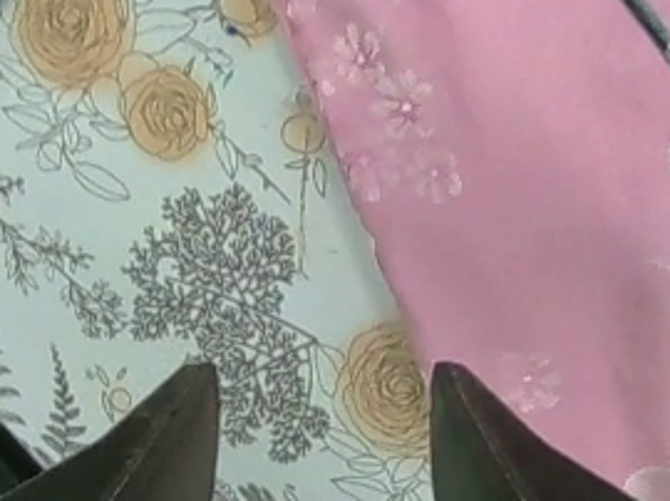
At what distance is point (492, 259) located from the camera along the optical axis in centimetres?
25.0

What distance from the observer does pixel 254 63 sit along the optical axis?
27.9 centimetres

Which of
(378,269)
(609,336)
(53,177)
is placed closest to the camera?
(609,336)

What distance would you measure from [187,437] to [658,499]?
172mm

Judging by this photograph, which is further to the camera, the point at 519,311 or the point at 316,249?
the point at 316,249

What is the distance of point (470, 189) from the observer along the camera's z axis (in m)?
0.249

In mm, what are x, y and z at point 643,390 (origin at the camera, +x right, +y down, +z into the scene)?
(79, 36, 249)

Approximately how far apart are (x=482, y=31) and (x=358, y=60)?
0.107ft

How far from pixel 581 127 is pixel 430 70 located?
0.135 ft

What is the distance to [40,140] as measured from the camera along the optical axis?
30.0 centimetres

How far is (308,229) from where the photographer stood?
0.918 ft

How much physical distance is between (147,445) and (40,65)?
218mm

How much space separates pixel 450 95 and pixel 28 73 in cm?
13.4

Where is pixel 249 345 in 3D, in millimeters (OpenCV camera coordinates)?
(-25, 28, 290)

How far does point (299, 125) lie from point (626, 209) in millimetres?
93

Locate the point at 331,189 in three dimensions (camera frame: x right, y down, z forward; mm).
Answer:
(-1, -17, 277)

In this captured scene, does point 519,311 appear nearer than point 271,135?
Yes

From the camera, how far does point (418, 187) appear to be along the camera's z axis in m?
0.250

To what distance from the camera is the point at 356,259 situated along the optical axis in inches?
10.92

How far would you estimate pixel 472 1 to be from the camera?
252 mm

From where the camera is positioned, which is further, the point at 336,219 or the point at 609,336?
the point at 336,219

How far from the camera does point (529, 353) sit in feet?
0.824

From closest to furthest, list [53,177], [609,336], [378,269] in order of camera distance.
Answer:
[609,336] → [378,269] → [53,177]
